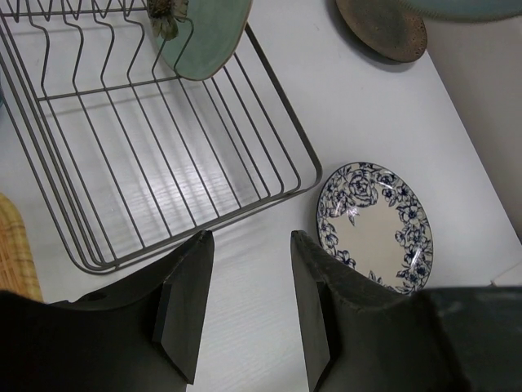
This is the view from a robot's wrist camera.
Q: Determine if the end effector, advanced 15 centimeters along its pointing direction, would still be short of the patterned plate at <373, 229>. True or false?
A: True
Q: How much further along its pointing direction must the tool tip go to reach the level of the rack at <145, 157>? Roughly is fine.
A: 20 centimeters
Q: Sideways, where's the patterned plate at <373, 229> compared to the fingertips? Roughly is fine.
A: Right: 17 centimeters
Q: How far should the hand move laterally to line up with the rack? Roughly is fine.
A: Left: 13 centimeters
